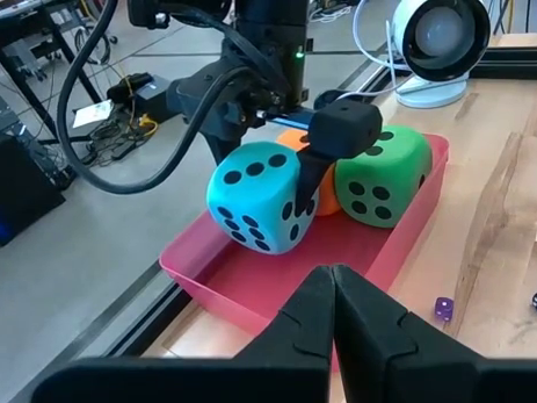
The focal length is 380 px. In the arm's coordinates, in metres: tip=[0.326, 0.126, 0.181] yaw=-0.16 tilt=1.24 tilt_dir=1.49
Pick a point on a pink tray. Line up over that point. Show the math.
Pink tray: at (241, 282)
Where the gripper would land: below the image
Offset right in the image ≈ -0.116 m
Offset up in the image ≈ 0.179 m
Image right, in the arm's axes = (cos(yaw), sin(yaw)) = (cos(-0.16), sin(-0.16)) = (0.987, -0.159)
Image up, in the arm's axes = (-sin(yaw), cos(yaw)) = (0.159, 0.987)
Move = offset right · image right + offset up · image up = -0.116 · (0.987, -0.159) + 0.179 · (0.159, 0.987) = (-0.086, 0.195) m
New position = tip + move = (0.326, 0.126) + (-0.086, 0.195) = (0.240, 0.321) m
Length of the move = √((-0.086)² + 0.195²) = 0.213 m
Lined up already (within 0.02 m)? 0.213 ≥ 0.02, so no
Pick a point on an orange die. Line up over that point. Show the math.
Orange die: at (329, 207)
Where the gripper would land: below the image
Offset right in the image ≈ -0.016 m
Offset up in the image ≈ 0.244 m
Image right, in the arm's axes = (cos(yaw), sin(yaw)) = (cos(-0.16), sin(-0.16)) = (0.987, -0.159)
Image up, in the arm's axes = (-sin(yaw), cos(yaw)) = (0.159, 0.987)
Move = offset right · image right + offset up · image up = -0.016 · (0.987, -0.159) + 0.244 · (0.159, 0.987) = (0.023, 0.243) m
New position = tip + move = (0.326, 0.126) + (0.023, 0.243) = (0.349, 0.369) m
Length of the move = √(0.023² + 0.243²) = 0.244 m
Lined up already (within 0.02 m)? 0.244 ≥ 0.02, so no
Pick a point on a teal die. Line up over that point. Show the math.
Teal die: at (252, 187)
Where the gripper would land: below the image
Offset right in the image ≈ -0.070 m
Offset up in the image ≈ 0.185 m
Image right, in the arm's axes = (cos(yaw), sin(yaw)) = (cos(-0.16), sin(-0.16)) = (0.987, -0.159)
Image up, in the arm's axes = (-sin(yaw), cos(yaw)) = (0.159, 0.987)
Move = offset right · image right + offset up · image up = -0.070 · (0.987, -0.159) + 0.185 · (0.159, 0.987) = (-0.040, 0.194) m
New position = tip + move = (0.326, 0.126) + (-0.040, 0.194) = (0.286, 0.320) m
Length of the move = √((-0.040)² + 0.194²) = 0.198 m
Lined up already (within 0.02 m)? 0.198 ≥ 0.02, so no
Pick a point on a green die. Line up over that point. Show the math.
Green die: at (381, 178)
Where the gripper would land: below the image
Offset right in the image ≈ 0.039 m
Offset up in the image ≈ 0.217 m
Image right, in the arm's axes = (cos(yaw), sin(yaw)) = (cos(-0.16), sin(-0.16)) = (0.987, -0.159)
Image up, in the arm's axes = (-sin(yaw), cos(yaw)) = (0.159, 0.987)
Move = offset right · image right + offset up · image up = 0.039 · (0.987, -0.159) + 0.217 · (0.159, 0.987) = (0.073, 0.208) m
New position = tip + move = (0.326, 0.126) + (0.073, 0.208) = (0.399, 0.334) m
Length of the move = √(0.073² + 0.208²) = 0.220 m
Lined up already (within 0.02 m)? 0.220 ≥ 0.02, so no
